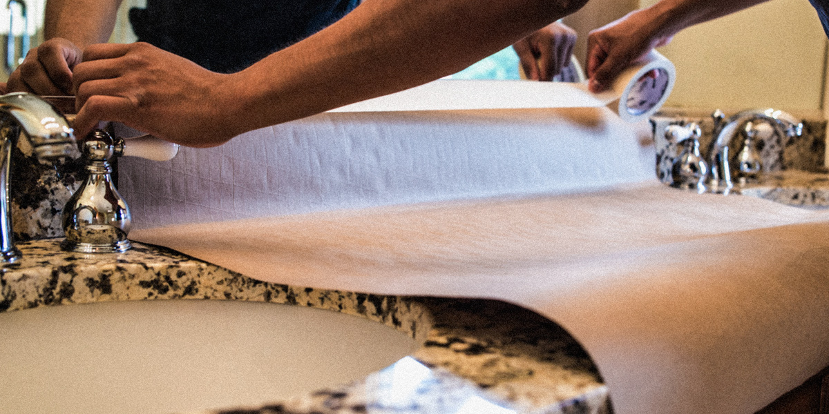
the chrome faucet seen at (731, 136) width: 0.06m.
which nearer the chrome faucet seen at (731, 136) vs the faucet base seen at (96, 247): The faucet base.
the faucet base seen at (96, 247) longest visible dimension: 0.06m.
